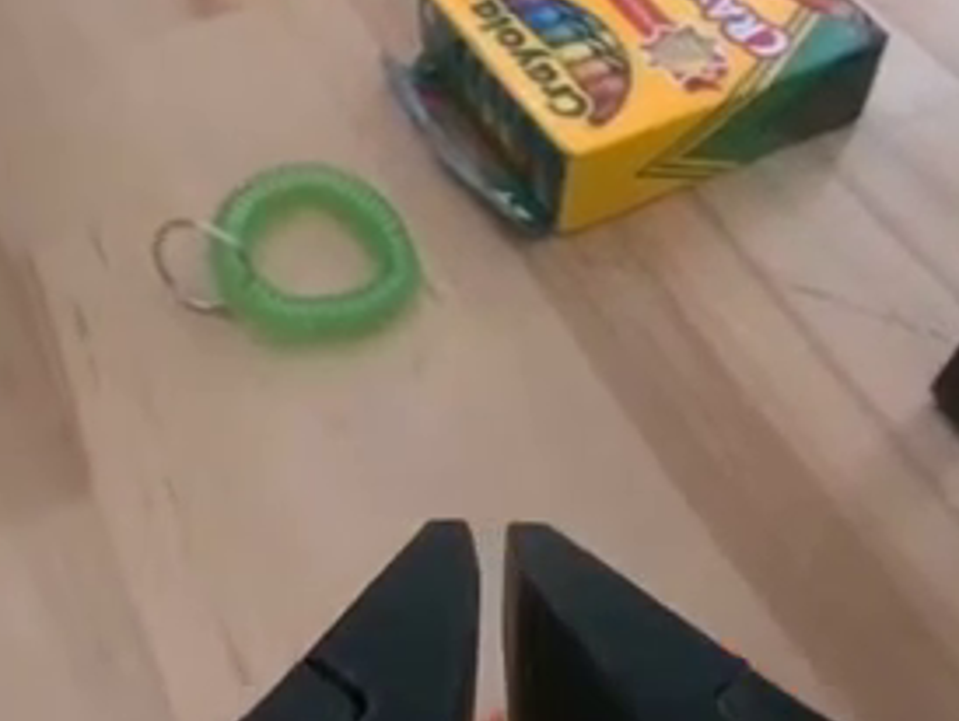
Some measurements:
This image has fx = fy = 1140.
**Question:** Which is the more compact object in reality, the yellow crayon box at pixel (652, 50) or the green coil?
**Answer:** The green coil.

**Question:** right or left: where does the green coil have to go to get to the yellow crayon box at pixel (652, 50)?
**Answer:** Right.

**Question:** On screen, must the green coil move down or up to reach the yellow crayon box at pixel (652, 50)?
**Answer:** Up.

